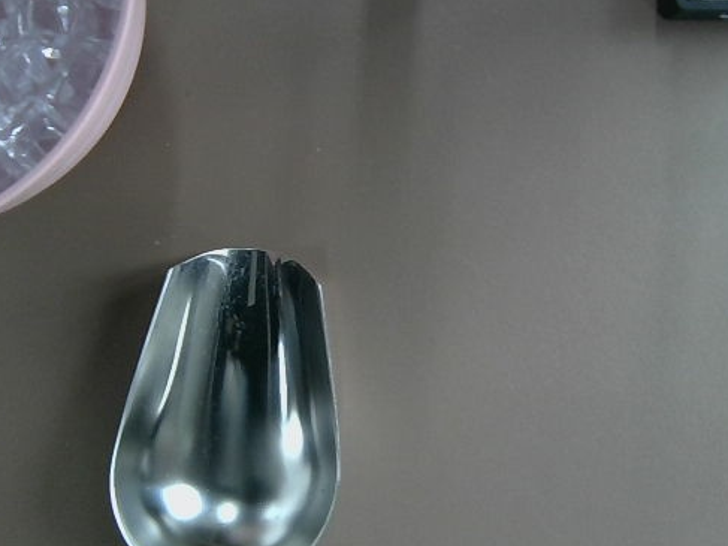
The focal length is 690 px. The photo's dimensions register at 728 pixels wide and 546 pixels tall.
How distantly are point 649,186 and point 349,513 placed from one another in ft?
0.711

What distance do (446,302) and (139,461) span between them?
15.7 centimetres

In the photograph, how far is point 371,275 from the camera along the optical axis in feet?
1.095

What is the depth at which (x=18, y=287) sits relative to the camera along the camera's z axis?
0.331 meters

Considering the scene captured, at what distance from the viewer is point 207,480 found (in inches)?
11.88

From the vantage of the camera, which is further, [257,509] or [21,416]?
[21,416]

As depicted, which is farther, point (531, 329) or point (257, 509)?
point (531, 329)

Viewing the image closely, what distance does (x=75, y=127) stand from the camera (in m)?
0.259

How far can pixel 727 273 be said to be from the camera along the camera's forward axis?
0.339 metres

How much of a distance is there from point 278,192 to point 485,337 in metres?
0.122

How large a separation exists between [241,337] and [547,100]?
0.183m

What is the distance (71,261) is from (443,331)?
0.182 metres

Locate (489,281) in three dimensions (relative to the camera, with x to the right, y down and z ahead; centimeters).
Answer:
(6.1, 0.4, 33.5)

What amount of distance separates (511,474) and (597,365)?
6.8 centimetres

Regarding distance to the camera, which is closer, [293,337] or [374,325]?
[293,337]

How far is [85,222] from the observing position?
329mm

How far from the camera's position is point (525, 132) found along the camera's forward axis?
333mm

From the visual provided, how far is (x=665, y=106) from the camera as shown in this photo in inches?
13.16

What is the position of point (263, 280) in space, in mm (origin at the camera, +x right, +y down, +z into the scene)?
(-45, 3, 314)

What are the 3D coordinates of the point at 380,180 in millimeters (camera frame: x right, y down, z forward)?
(8, -45, 332)

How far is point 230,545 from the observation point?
0.985ft
